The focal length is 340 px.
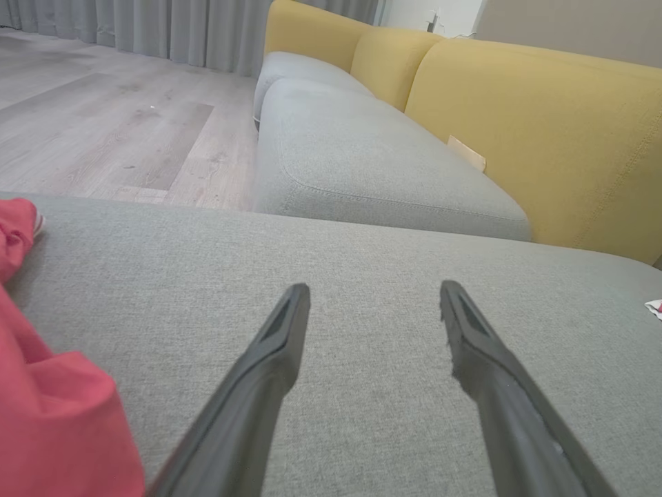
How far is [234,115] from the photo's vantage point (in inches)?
81.58

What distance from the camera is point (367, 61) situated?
2153 millimetres

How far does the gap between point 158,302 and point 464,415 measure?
0.20 m

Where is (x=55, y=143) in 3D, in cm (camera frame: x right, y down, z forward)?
(-95.2, -36.2, 126.5)

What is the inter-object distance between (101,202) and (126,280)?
143 mm

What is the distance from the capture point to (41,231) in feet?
0.89

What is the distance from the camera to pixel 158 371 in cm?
18.1

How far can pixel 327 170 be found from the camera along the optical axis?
598 mm

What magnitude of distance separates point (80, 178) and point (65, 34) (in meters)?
2.82

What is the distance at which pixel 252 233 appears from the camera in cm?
32.5

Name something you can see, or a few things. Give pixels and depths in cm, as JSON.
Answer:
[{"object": "wooden floor", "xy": [68, 117], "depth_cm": 149.3}]

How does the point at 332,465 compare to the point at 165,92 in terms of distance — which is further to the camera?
the point at 165,92

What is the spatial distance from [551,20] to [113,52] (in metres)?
3.18

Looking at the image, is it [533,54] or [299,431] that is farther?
[533,54]

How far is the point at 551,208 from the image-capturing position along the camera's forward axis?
27.16 inches

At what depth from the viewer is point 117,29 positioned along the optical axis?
300.6cm

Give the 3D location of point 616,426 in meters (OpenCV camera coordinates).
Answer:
(0.189, 0.119, 0.193)

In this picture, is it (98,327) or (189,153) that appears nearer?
(98,327)
